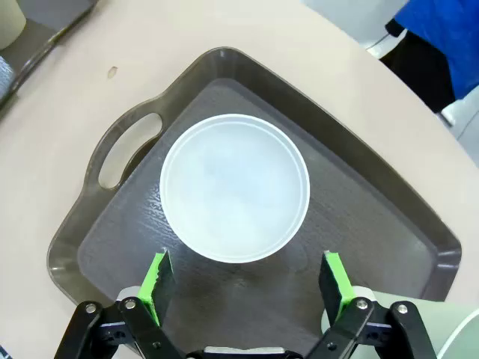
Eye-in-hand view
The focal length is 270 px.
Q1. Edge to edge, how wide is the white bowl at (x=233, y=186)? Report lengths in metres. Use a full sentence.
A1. The true width of the white bowl at (x=233, y=186) is 0.114 m.

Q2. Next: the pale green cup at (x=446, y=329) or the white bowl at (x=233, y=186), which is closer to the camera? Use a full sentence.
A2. Comparing how far the pale green cup at (x=446, y=329) and the white bowl at (x=233, y=186) are from the camera, the nearer is the pale green cup.

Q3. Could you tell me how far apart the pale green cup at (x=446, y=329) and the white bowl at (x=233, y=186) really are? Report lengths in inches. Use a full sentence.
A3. The white bowl at (x=233, y=186) lies at a distance from the pale green cup at (x=446, y=329) of about 7.9 in.

